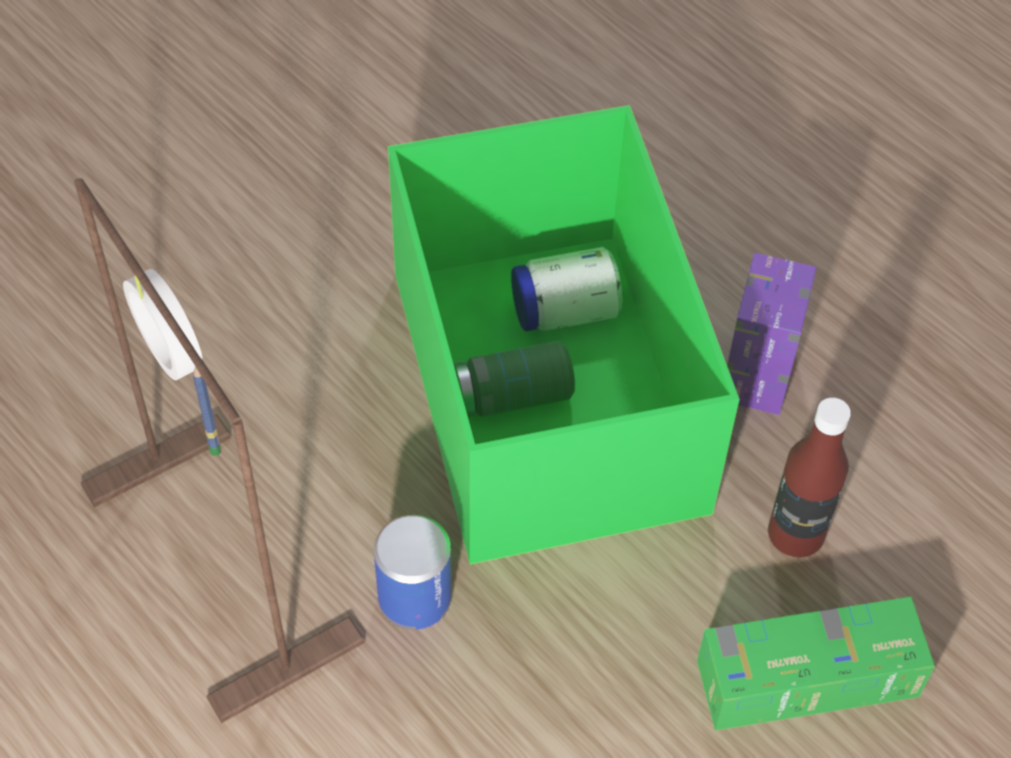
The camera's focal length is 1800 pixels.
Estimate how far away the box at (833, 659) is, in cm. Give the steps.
True span ≈ 21.6 cm
Edge pixels: (702, 681), (926, 644)
Span in pixels = sqrt((926 - 702)^2 + (681 - 644)^2) = 227 px
Distance = focal length * true span / span in pixels = 1800 * 21.6 / 227 = 171.3 cm
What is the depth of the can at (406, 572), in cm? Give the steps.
True span ≈ 7.2 cm
Edge pixels: (375, 572), (450, 572)
Span in pixels = 450 - 375 = 75 px
Distance = focal length * true span / span in pixels = 1800 * 7.2 / 75 = 172.8 cm
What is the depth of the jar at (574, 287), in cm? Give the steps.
True span ≈ 11.7 cm
Edge pixels: (513, 299), (619, 280)
Span in pixels = sqrt((619 - 513)^2 + (299 - 280)^2) = 108 px
Distance = focal length * true span / span in pixels = 1800 * 11.7 / 108 = 195.0 cm
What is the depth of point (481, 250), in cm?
203.3
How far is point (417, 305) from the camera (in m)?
1.871
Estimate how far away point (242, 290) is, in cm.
202.7
